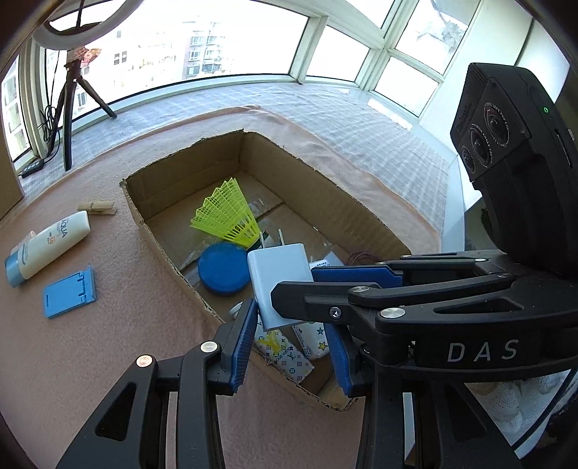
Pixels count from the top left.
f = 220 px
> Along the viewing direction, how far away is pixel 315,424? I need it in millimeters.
Its depth is about 147 mm.
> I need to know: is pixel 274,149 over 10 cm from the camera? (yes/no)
yes
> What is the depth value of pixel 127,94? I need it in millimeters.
Close to 338 mm.
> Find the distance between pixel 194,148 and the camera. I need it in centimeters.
Looks like 20.8 cm.
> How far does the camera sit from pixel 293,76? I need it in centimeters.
It's 72.1 cm away.
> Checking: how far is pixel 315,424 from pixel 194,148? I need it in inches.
~11.6 in
